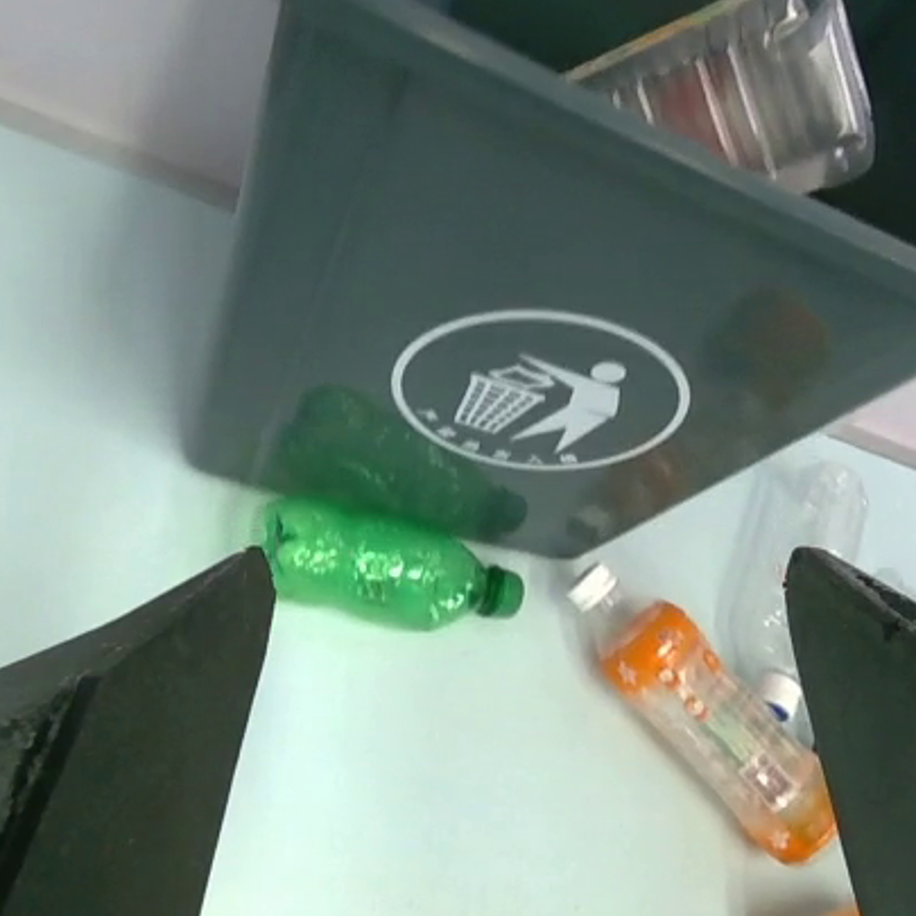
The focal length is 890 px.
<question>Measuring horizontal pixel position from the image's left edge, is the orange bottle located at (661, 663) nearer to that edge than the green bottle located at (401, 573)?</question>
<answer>no</answer>
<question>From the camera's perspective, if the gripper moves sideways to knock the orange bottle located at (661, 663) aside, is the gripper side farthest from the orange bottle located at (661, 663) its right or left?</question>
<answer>left</answer>
